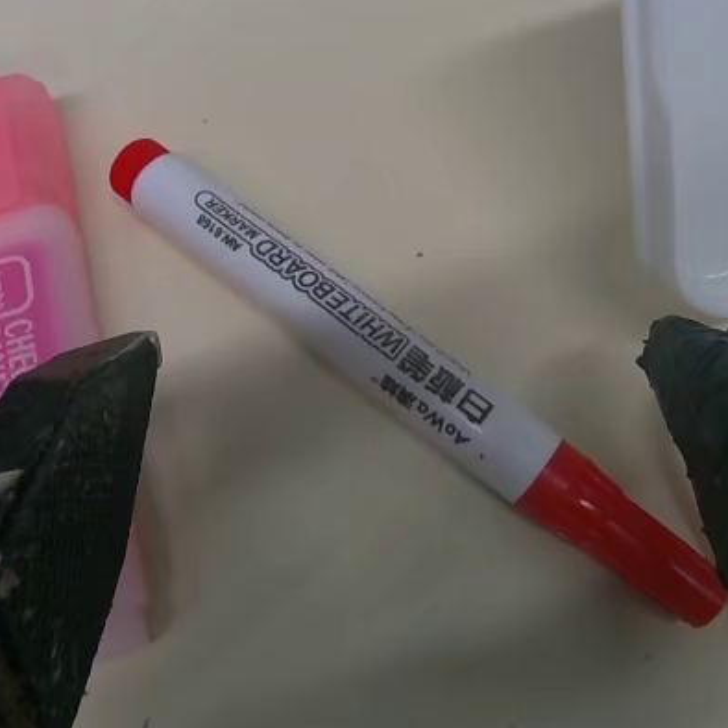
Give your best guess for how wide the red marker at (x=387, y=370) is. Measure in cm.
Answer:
1.3 cm
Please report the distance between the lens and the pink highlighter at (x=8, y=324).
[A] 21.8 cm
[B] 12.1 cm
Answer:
[B]
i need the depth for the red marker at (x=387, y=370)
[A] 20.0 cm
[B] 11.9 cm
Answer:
[B]
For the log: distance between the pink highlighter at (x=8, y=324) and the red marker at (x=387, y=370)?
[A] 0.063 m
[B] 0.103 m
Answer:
[A]
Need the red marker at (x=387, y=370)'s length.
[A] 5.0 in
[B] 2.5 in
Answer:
[A]
